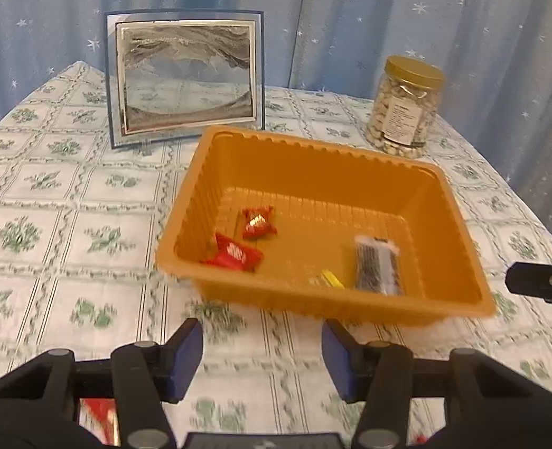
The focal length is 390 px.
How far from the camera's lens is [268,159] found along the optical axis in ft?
1.40

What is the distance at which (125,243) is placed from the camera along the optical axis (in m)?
0.36

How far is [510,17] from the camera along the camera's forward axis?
74.3 cm

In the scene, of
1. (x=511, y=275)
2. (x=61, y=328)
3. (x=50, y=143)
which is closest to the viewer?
(x=511, y=275)

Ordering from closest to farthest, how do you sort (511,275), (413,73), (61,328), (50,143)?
(511,275) → (61,328) → (50,143) → (413,73)

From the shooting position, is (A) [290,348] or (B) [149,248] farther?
(B) [149,248]

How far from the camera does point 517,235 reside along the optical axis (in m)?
0.47

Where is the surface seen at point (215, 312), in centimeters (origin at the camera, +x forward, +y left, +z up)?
(31.6, 5.0, -7.2)

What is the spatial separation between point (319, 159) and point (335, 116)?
0.897 feet

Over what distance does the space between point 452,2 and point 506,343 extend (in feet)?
2.20

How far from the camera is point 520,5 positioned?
71.9cm

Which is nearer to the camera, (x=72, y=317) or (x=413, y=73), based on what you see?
(x=72, y=317)

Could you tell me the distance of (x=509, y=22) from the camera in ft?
2.47

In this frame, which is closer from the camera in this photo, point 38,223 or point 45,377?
point 45,377

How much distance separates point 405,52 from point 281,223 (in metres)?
0.56

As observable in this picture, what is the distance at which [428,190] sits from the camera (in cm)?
42.3

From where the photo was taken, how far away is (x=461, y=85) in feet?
2.86

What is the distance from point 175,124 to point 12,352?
0.34 m

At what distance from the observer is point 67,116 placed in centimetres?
51.9

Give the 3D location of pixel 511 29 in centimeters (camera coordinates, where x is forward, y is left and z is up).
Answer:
(76.5, -58.8, 48.3)

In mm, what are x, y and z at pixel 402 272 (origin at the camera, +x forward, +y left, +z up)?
(388, -129, -48)

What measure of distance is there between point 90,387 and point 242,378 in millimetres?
205

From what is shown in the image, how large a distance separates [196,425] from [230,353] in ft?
0.21
